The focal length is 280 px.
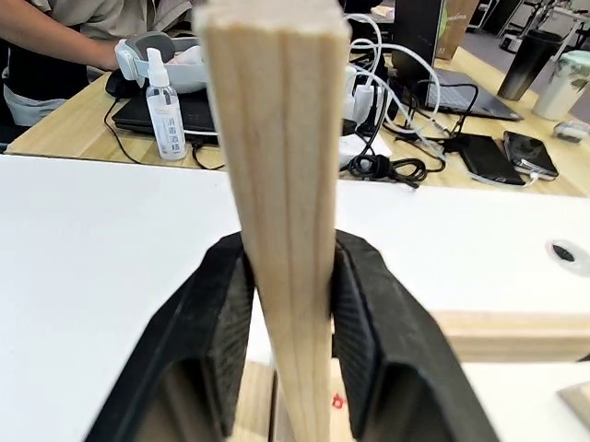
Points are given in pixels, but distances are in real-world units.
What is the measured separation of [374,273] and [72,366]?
246 mm

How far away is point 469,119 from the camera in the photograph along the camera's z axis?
1.973 feet

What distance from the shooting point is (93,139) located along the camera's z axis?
418mm

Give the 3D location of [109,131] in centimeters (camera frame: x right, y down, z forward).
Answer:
(-28.6, -15.1, 43.6)

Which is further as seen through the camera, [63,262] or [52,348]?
[63,262]

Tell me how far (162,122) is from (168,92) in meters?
0.038

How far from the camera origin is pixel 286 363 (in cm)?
9.7

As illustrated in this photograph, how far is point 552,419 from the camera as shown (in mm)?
202

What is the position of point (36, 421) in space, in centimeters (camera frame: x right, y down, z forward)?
(-16.9, 12.8, 18.0)

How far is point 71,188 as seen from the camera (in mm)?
331

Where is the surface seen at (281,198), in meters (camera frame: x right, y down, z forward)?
(-0.003, -0.007, 0.062)

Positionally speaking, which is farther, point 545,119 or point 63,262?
point 545,119

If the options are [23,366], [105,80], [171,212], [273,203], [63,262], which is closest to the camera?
[273,203]

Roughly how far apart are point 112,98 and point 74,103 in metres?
0.063

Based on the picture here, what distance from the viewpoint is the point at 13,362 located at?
0.202m

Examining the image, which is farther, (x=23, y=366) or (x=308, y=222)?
(x=23, y=366)

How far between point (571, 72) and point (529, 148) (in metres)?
0.327

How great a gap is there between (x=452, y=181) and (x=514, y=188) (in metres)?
0.097

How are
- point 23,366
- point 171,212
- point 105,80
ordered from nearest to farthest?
point 23,366 < point 171,212 < point 105,80

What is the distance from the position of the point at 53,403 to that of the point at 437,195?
448 mm

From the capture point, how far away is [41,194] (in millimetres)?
319

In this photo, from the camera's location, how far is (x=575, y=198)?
416 mm

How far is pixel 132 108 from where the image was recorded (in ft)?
1.473
